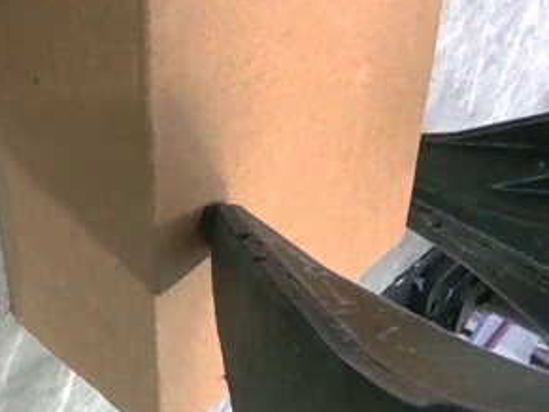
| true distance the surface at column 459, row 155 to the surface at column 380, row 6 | 8.9 centimeters |
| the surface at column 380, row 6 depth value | 16.7 centimeters |
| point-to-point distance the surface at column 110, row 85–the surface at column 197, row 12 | 1.8 centimeters |
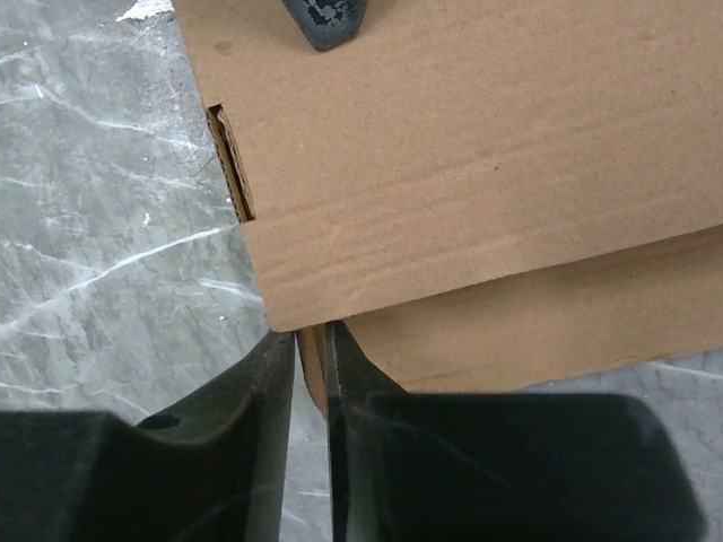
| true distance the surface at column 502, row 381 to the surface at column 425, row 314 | 3.8 centimeters |
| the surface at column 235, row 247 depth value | 17.8 centimeters |
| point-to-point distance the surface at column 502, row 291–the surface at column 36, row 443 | 16.2 centimeters |
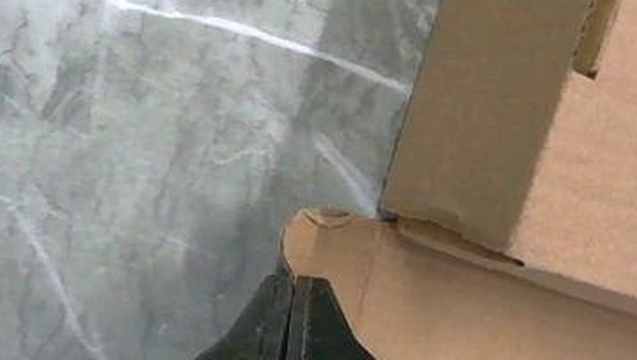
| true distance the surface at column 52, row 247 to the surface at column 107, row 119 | 2.8 centimeters |
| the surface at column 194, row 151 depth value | 15.8 centimeters |
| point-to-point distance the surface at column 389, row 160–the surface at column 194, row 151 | 4.3 centimeters |
